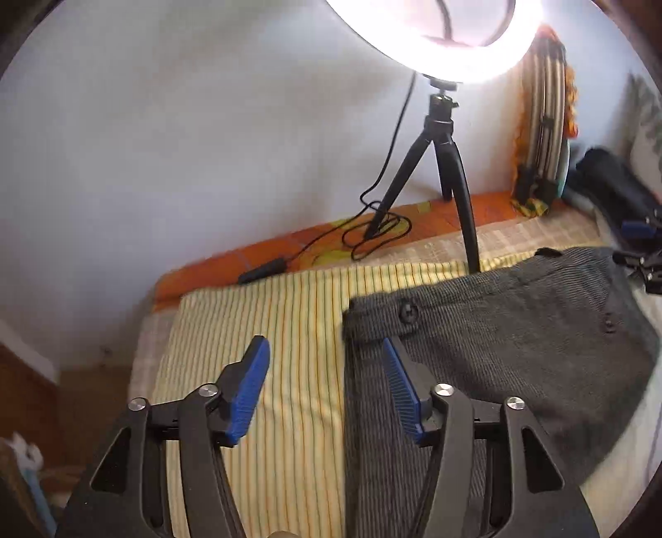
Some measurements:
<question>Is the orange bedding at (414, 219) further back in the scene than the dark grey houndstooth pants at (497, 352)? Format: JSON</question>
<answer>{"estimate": true}</answer>
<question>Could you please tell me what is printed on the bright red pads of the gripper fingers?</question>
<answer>The pads on the gripper fingers are blue rather than red, and no print is visible on them.</answer>
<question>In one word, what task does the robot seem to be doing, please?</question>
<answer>Folding</answer>
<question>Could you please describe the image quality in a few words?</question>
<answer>Slightly soft, with an overexposed light</answer>
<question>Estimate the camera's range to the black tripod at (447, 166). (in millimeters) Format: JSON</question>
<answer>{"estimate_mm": 223}</answer>
